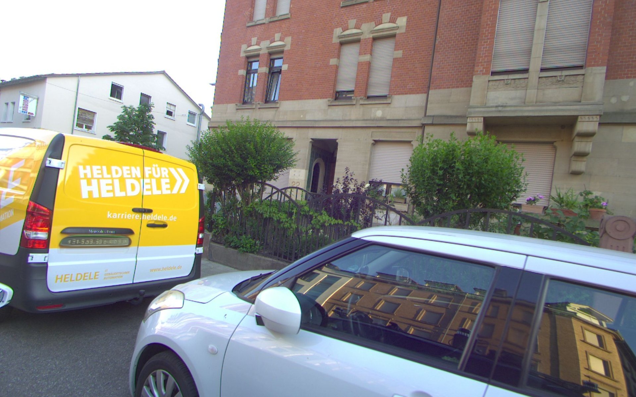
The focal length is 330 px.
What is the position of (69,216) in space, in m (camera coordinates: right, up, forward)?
(-2.19, -0.08, 2.86)

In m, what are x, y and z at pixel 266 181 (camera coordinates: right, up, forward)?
(-1.01, 0.49, 6.30)

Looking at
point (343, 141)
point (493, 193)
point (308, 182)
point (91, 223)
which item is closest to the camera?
point (91, 223)

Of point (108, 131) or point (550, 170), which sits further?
point (108, 131)

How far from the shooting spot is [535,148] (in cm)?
904

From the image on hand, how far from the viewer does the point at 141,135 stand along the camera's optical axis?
27.0 m

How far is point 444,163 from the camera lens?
4.55m

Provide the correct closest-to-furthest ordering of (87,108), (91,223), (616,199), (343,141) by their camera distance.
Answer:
(91,223) → (616,199) → (343,141) → (87,108)

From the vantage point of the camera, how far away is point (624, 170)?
25.9 ft

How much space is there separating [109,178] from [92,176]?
14 cm

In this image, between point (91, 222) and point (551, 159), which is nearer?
point (91, 222)

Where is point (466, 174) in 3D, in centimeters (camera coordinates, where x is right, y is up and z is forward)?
(198, 42, 440)

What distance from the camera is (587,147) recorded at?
7.83 meters

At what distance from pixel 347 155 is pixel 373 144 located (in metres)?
1.01

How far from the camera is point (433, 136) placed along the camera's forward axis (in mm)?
4532

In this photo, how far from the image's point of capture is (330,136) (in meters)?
12.5

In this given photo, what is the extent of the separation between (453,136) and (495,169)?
26.9 inches

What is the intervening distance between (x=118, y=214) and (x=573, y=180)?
393 inches

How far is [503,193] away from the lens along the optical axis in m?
4.31

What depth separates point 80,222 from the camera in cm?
291

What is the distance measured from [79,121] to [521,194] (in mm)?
32532

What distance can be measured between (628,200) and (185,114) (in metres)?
35.9
